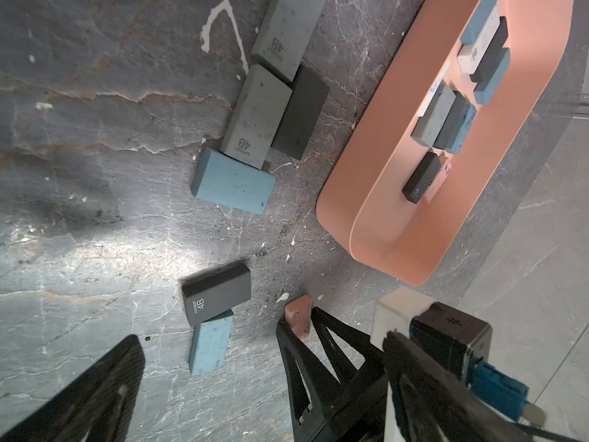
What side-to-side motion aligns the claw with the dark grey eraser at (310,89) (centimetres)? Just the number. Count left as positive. -2.6
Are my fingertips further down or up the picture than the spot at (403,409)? up
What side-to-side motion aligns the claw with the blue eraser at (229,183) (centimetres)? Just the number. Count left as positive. +1.9
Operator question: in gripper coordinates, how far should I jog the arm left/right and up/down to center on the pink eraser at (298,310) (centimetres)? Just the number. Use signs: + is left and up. [-3.0, -8.2]
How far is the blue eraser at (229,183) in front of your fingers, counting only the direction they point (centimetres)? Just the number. 6.4
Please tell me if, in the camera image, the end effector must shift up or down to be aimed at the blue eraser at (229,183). up
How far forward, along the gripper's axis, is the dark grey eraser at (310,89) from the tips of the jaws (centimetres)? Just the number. 9.3
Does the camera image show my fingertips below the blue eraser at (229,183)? yes
